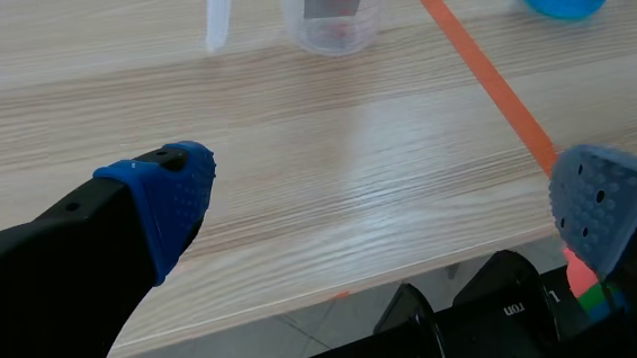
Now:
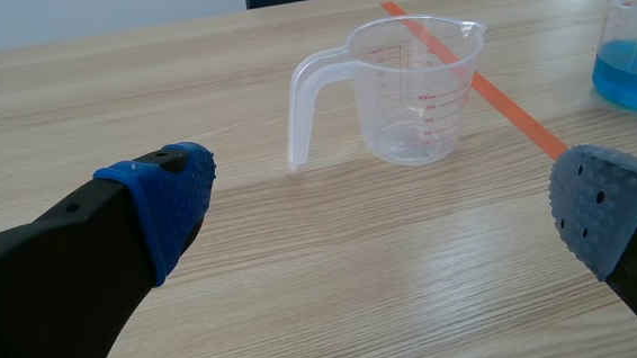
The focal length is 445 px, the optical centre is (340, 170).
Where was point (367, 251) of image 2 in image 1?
[277, 135]
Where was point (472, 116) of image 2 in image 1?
[397, 10]
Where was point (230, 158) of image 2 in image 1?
[146, 35]
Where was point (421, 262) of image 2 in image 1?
[326, 147]
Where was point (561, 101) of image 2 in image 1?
[484, 2]
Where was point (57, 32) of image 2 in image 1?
out of view
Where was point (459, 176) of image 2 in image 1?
[374, 69]
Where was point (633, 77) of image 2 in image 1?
out of view
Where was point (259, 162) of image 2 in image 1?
[179, 42]
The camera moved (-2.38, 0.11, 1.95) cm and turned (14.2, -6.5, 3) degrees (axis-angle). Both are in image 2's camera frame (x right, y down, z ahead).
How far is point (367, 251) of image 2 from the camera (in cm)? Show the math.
Match in image 1: (277, 135)
Lens distortion: small
With the camera's turn undone = (277, 135) rotated by (-14.2, 6.5, -3) degrees = (329, 248)
Parallax in x = 329 - 367 = -38 px
Pixels from centre = 329 - 340 = -11 px
Depth = (focal length × move right - pixels from centre × move ahead) / parallax = (445 × (-2.38) - (-11) × 1.95) / (-38) = (-1059.1 - (-21.45)) / (-38) = -1037.65 / (-38) = 27.3 cm
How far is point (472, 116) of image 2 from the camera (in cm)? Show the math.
Match in image 1: (397, 10)
Lens distortion: small
With the camera's turn undone = (397, 10) rotated by (-14.2, 6.5, -3) degrees = (439, 121)
Parallax in x = 439 - 472 = -33 px
Pixels from centre = 439 - 340 = 99 px
Depth = (focal length × move right - pixels from centre × move ahead) / parallax = (445 × (-2.38) - 99 × 1.95) / (-33) = (-1059.1 - 193.05) / (-33) = -1252.15 / (-33) = 37.9 cm
